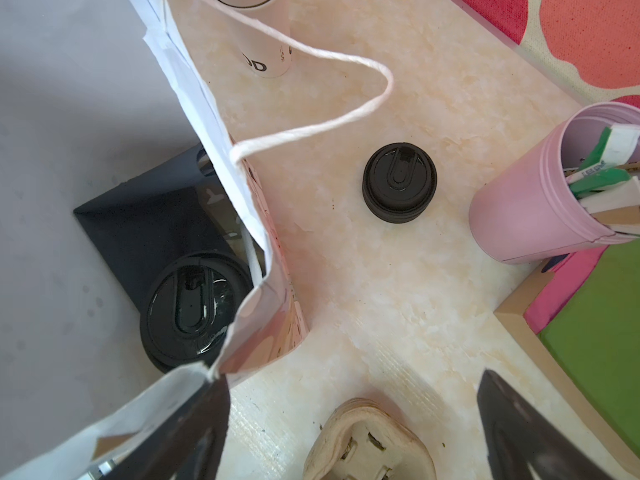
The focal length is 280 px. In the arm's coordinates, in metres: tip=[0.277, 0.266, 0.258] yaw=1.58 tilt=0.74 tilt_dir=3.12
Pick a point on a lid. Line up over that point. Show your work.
Lid: pixel (400, 170)
Spot straight below the gripper: (343, 330)
Offset right in the image ~ 0.066 m
Offset up in the image ~ 0.169 m
Image right, in the arm's axes = (cos(yaw), sin(yaw)) = (cos(1.58), sin(1.58)) = (-0.009, 1.000)
Image up, in the arm's axes = (-sin(yaw), cos(yaw)) = (-1.000, -0.009)
Move = offset right * image right + offset up * image up = 0.066 * (-0.009, 1.000) + 0.169 * (-1.000, -0.009) = (-0.170, 0.064) m
New position = tip + move = (0.277, 0.266) + (-0.170, 0.064) = (0.107, 0.330) m
Distance to move = sqrt((-0.170)**2 + 0.064**2) = 0.182 m
Lined up already (within 0.02 m)? 0.182 >= 0.02, so no
